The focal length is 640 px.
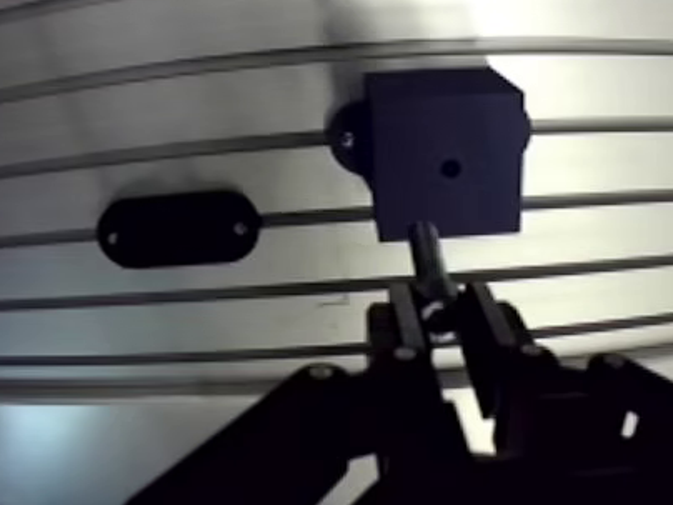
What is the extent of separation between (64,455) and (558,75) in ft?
1.510

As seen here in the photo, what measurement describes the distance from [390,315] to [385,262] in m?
0.246

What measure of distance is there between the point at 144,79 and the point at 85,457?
0.999ft

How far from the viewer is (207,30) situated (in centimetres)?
34.0

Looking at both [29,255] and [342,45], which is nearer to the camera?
[342,45]

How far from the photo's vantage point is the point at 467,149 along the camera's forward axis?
30.3 cm

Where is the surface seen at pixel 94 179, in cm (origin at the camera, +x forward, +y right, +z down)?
(37.9, -15.2, -4.6)

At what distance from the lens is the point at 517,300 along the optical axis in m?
0.423

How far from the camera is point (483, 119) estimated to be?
0.297m

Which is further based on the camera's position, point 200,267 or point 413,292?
point 200,267

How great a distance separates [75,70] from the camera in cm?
34.6

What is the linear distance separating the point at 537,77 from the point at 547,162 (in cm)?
5.5

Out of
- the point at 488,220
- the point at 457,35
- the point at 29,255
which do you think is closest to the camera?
the point at 488,220

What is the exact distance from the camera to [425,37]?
34.4cm

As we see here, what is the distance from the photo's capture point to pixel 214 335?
1.416 feet

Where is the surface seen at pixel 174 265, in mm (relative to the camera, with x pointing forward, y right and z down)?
(379, -98, 8)

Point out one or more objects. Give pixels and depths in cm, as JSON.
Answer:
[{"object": "dark blue block", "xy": [445, 152], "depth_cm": 30.3}]

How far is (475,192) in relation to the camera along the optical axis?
313 millimetres
